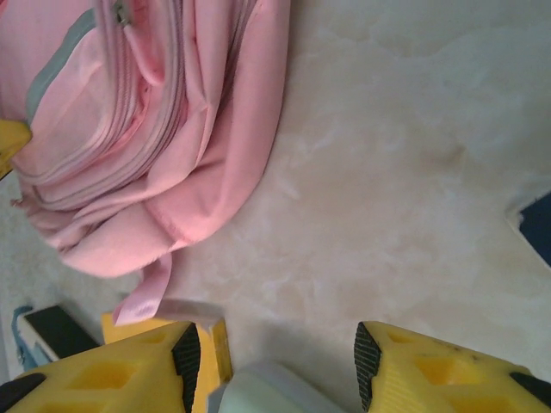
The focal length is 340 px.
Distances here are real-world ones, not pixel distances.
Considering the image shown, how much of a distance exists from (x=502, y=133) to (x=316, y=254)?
10.4 centimetres

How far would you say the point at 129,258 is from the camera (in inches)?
8.99

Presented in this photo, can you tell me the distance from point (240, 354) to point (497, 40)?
0.224 m

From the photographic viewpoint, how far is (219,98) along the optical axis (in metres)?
0.182

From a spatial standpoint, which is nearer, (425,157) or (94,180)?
(425,157)

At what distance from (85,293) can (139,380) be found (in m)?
0.363

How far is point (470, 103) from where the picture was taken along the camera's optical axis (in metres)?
0.139

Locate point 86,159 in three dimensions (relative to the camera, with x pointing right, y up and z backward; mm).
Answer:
(-119, 32, -212)

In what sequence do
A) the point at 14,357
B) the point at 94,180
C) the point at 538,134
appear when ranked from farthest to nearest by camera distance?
the point at 14,357, the point at 94,180, the point at 538,134

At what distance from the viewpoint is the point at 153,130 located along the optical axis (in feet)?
0.618

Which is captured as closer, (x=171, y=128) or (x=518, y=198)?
(x=518, y=198)

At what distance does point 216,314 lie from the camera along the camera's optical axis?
24.3 cm

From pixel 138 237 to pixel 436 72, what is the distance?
0.190 meters

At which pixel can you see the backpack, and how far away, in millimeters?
(147,129), 191 millimeters

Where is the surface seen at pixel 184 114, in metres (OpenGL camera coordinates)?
(-0.050, 0.053, -0.187)

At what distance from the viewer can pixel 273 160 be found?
202 millimetres

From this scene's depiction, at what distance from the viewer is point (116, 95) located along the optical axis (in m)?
0.182

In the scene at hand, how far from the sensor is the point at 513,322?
137mm
